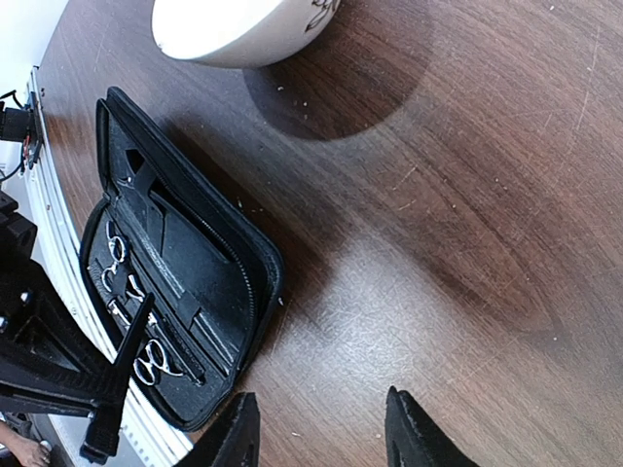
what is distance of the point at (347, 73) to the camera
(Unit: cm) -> 16.6 centimetres.
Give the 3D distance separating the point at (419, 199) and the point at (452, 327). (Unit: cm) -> 6.4 centimetres.
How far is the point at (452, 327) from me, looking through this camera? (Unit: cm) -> 14.5 centimetres.
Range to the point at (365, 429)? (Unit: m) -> 0.166 metres.
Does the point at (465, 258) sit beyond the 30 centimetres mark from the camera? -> No.
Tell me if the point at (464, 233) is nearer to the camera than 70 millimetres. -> No.
